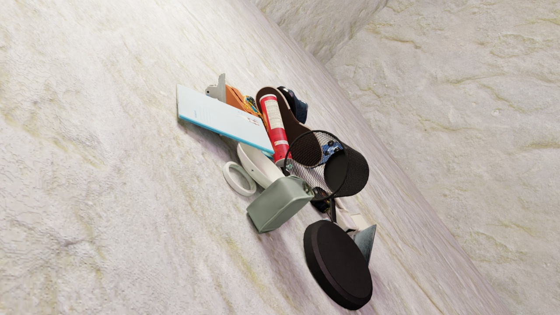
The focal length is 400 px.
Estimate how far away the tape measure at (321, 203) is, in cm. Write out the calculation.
Opposite edges: (320, 187), (320, 212)
True size across the view: about 7.3 cm
Size in the image = 212 - 187 = 25 px
Depth = focal length * true size / size in the image = 400 * 7.3 / 25 = 116.8 cm
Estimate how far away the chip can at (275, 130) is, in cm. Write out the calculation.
Opposite edges: (264, 95), (283, 166)
True size across the view: about 21.2 cm
Size in the image = sqrt((283 - 264)^2 + (166 - 95)^2) = 73 px
Depth = focal length * true size / size in the image = 400 * 21.2 / 73 = 116.2 cm
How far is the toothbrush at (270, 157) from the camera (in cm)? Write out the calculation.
Opposite edges: (261, 152), (292, 159)
True size across the view: about 9.3 cm
Size in the image = sqrt((292 - 261)^2 + (159 - 152)^2) = 32 px
Depth = focal length * true size / size in the image = 400 * 9.3 / 32 = 116.3 cm
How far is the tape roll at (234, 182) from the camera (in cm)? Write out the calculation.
Opposite edges: (225, 164), (252, 195)
True size across the view: about 9.4 cm
Size in the image = sqrt((252 - 225)^2 + (195 - 164)^2) = 41 px
Depth = focal length * true size / size in the image = 400 * 9.4 / 41 = 91.7 cm
